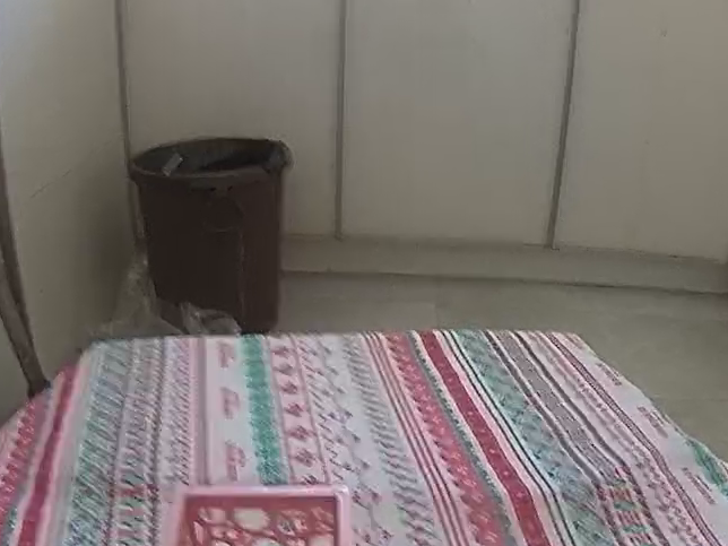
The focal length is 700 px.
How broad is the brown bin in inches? 8.3 in.
